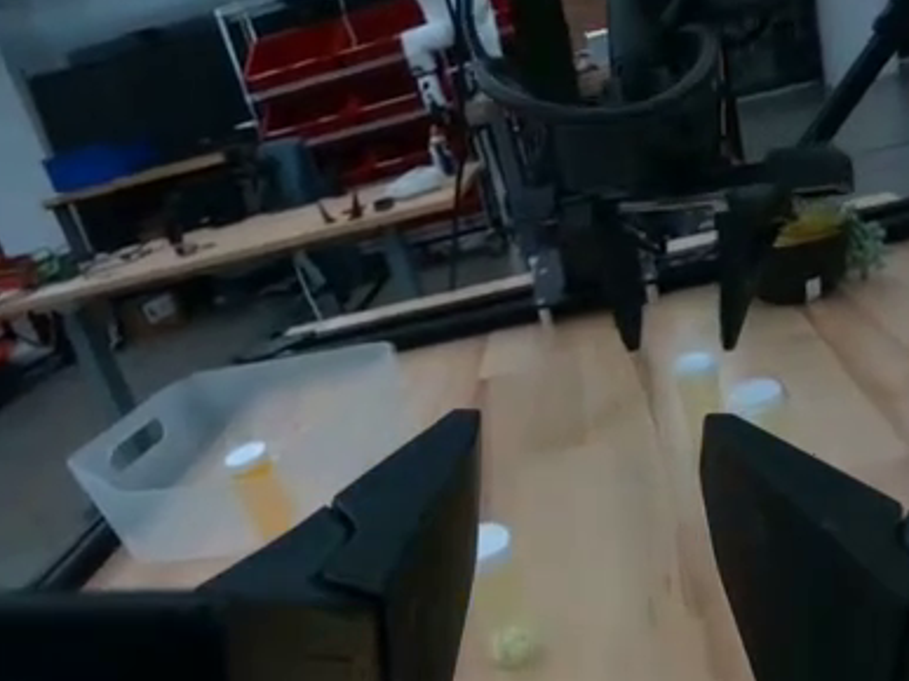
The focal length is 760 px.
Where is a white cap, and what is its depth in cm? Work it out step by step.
Location: (757, 395)
Edges: (726, 398), (785, 398)
Apparent size = 785 − 726 = 59 px
Physical size ≈ 2.9 cm
Depth = focal length × physical size / apparent size = 760 × 2.9 / 59 = 37.4 cm
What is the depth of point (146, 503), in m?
0.484
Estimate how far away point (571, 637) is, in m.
0.349
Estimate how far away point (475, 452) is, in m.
0.096
